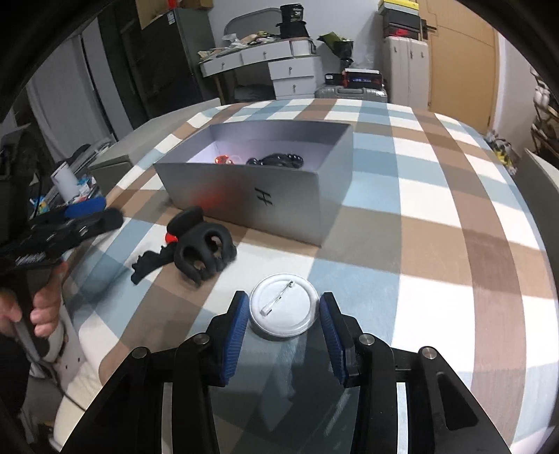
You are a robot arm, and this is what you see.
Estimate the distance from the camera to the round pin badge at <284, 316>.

about 11.9cm

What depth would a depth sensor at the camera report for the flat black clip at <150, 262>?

about 16.9cm

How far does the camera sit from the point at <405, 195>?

about 18.7cm

